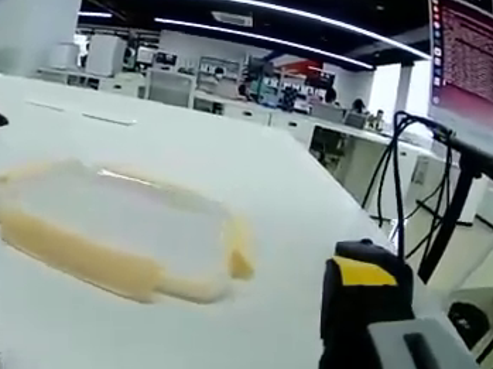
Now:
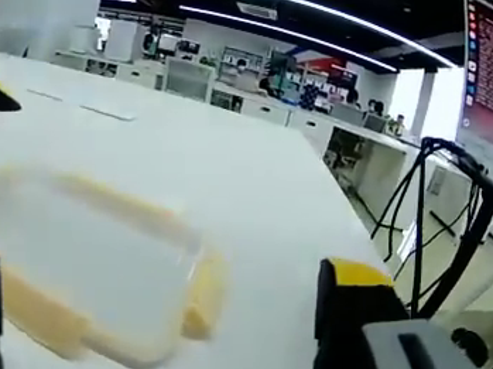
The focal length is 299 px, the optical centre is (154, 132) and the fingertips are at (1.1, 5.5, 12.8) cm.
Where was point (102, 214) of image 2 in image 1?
[137, 194]
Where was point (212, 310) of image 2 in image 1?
[252, 256]
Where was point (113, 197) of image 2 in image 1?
[144, 179]
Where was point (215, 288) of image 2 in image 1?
[250, 239]
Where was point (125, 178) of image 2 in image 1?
[144, 169]
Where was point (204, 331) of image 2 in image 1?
[249, 272]
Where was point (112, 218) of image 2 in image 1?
[146, 197]
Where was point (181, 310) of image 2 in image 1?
[225, 257]
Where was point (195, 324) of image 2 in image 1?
[241, 267]
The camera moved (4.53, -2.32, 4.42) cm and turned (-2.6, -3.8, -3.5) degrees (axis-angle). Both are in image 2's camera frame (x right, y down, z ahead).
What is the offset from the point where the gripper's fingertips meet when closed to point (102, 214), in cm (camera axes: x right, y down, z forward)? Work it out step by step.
Same point in image 1: (137, 194)
Lens distortion: small
With the camera's turn undone = (137, 194) rotated by (2.6, 3.8, 3.5) degrees = (154, 179)
Shift in x = 154 - 102 = 52 px
Pixels from centre = 154 - 154 = 0 px
Depth = (focal length * move right - pixels from centre * move ahead) / shift = (299 * 4.53 - 0 * 4.42) / 52 = (1354.47 - 0) / 52 = 1354.47 / 52 = 26.0 cm
Right of the camera ~ -4.7 cm
Down from the camera ~ 7.4 cm
Offset = (right, down, depth) - fingertips = (-4.7, 7.4, 26.0) - (1.1, 5.5, 12.8) = (-5.8, 1.9, 13.2) cm
Between the fingers? no
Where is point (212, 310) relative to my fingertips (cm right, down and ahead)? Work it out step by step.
Same point in image 1: (252, 256)
Lens distortion: too large to triangulate
Estimated depth ~ 16.2 cm
Right of the camera ~ 3.7 cm
Down from the camera ~ 11.2 cm
Offset = (right, down, depth) - fingertips = (3.7, 11.2, 16.2) - (1.1, 5.5, 12.8) = (2.6, 5.7, 3.4) cm
Between the fingers? no
